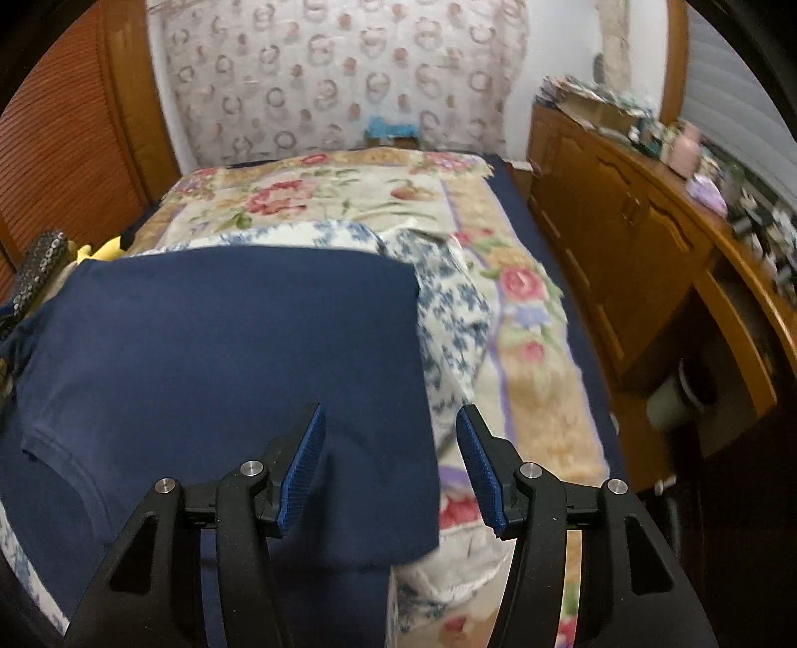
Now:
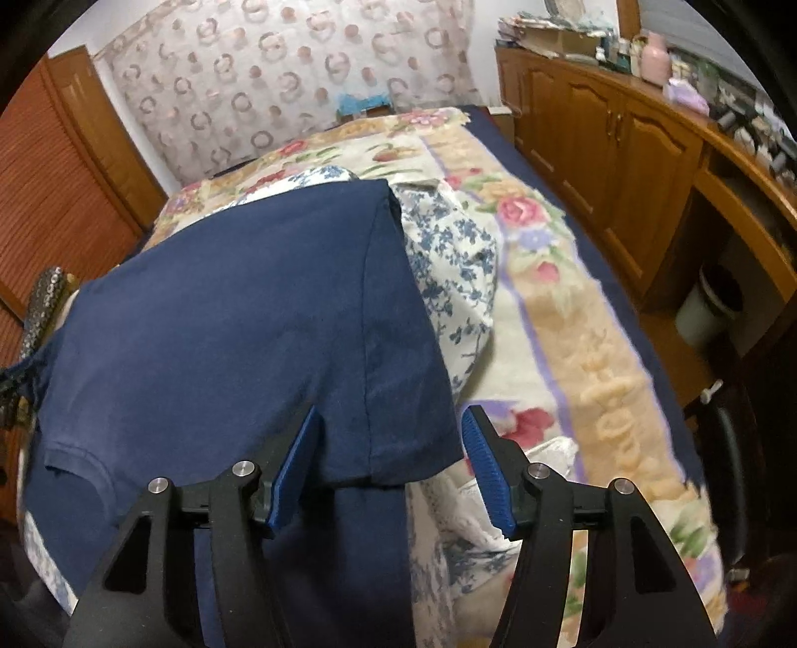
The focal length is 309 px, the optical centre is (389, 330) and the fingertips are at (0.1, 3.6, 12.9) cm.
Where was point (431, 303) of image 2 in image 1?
[423, 375]
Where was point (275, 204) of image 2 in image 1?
[298, 255]
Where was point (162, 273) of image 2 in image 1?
[170, 286]
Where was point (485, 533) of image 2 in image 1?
[431, 585]
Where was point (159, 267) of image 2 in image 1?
[168, 278]
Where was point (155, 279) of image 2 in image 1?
[162, 290]
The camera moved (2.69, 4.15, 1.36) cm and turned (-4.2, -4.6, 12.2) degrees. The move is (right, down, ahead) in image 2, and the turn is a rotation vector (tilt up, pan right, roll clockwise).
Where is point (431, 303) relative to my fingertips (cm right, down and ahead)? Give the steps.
Match in image 1: (423, 375)
Lens distortion: small
Without the rotation = (423, 375) rotated by (4.2, 4.6, -12.2) degrees = (454, 342)
Parallax in y = 342 - 303 = 39 px
Pixels from centre = 342 - 330 = 12 px
Depth = (focal length · move down - pixels from centre · move ahead) / parallax = (309 · 4.15 - 12 · 1.36) / 39 = (1282.35 - 16.32) / 39 = 1266.03 / 39 = 32.5 cm
Right of the camera = (x - centre x) · depth / focal length = (431 - 389) · 32.5 / 309 = 4.4 cm
Down from the camera = (y - centre y) · depth / focal length = (303 - 330) · 32.5 / 309 = -2.8 cm
From the fingertips = (right, down, depth) - fingertips = (4.4, -2.8, 32.5) - (0.1, 3.6, 12.9) = (4.3, -6.4, 19.6) cm
Between the fingers? no
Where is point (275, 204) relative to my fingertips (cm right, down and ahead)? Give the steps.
Match in image 1: (298, 255)
Lens distortion: too large to triangulate
Depth by eye ≈ 21.6 cm
Right of the camera ≈ -9.0 cm
Down from the camera ≈ -9.8 cm
From the fingertips = (right, down, depth) - fingertips = (-9.0, -9.8, 21.6) - (0.1, 3.6, 12.9) = (-9.1, -13.4, 8.7) cm
Between the fingers? no
